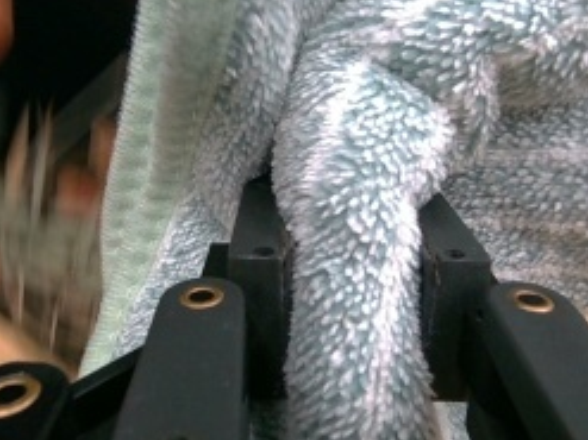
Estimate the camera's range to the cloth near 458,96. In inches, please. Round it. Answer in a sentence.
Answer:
Relative to the camera, the cloth near 458,96 sits at a depth of 3 inches.
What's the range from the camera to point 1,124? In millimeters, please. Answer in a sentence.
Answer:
The distance between the lens and point 1,124 is 100 millimeters.
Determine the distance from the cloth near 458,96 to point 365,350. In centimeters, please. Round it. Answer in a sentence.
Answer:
In the real scene, the cloth near 458,96 and point 365,350 are separated by 4 centimeters, point to point.
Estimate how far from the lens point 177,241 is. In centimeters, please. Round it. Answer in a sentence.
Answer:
The camera is separated from point 177,241 by 10 centimeters.
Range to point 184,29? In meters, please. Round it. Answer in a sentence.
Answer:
Relative to the camera, point 184,29 sits at a depth of 0.08 meters.
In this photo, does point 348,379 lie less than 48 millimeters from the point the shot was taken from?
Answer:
No
